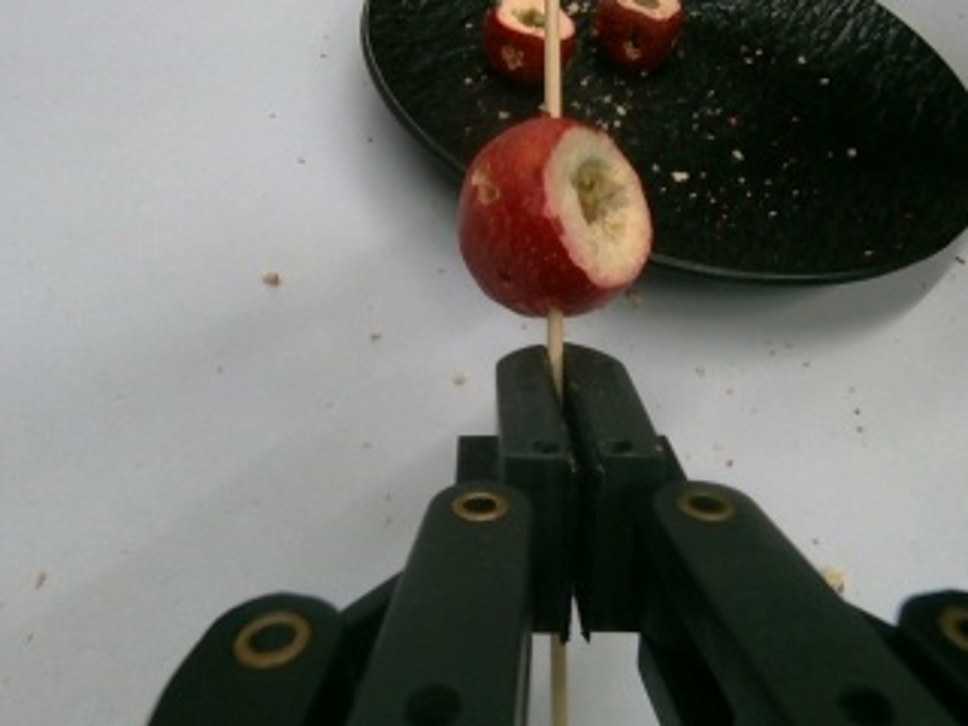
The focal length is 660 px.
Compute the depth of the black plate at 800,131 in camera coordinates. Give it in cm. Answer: About 22 cm from the camera.
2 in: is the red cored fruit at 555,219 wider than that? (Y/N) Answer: N
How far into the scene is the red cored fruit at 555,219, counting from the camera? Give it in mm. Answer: 81 mm from the camera.
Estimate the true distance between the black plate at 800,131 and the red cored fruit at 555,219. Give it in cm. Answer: They're about 18 cm apart.
